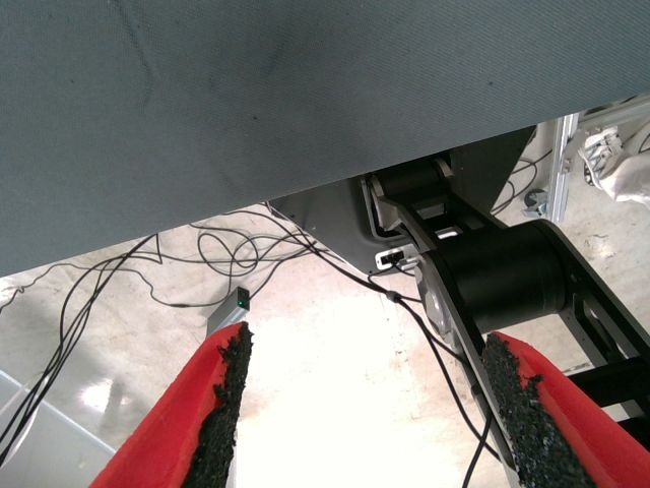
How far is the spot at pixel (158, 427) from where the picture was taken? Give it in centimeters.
6.3
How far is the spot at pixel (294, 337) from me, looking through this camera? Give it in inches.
59.2
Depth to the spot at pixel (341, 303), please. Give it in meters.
1.435
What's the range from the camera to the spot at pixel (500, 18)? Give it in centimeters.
15.7
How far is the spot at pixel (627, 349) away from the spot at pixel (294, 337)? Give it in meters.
1.221
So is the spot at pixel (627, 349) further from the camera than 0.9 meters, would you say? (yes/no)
no
